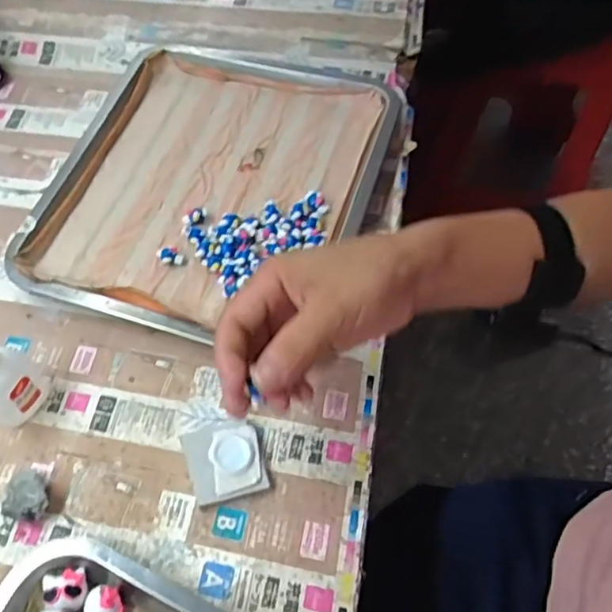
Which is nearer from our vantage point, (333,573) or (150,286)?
(333,573)

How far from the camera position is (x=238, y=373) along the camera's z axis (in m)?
0.32

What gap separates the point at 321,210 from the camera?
0.51 m

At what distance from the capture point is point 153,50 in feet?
1.98

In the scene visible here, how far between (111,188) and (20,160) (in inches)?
3.82

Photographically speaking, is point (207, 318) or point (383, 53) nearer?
point (207, 318)

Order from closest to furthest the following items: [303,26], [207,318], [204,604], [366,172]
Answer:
[204,604] → [207,318] → [366,172] → [303,26]

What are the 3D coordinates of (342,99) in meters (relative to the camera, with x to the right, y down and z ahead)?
(0.029, -0.189, 0.582)

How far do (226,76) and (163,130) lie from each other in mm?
84

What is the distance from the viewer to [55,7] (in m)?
0.62

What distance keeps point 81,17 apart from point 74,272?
306 mm

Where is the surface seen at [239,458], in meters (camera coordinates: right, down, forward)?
(-0.045, 0.100, 0.389)

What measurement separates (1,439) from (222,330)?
20.0 centimetres

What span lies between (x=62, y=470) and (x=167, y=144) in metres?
0.32

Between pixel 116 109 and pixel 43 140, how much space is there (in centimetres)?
7.5

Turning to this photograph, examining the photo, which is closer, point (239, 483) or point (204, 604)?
point (204, 604)

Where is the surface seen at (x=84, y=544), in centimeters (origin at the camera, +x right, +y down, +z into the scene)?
(-13.5, 14.5, 34.3)

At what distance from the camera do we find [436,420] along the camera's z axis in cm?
115.6

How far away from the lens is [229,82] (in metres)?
0.59

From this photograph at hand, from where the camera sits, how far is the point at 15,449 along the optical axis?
0.39 m

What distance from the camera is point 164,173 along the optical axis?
1.792 ft

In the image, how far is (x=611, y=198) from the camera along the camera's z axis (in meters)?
0.42

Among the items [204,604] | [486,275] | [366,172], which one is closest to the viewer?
[204,604]
